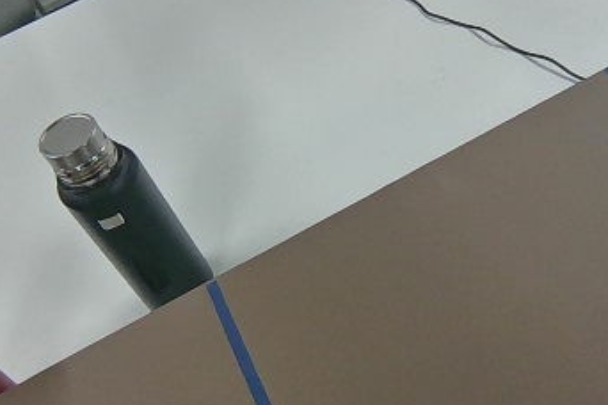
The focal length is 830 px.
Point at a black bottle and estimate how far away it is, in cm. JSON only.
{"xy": [105, 183], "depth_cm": 65.8}
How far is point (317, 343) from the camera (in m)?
0.628
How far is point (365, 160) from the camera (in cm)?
88.1
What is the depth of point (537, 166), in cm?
69.2
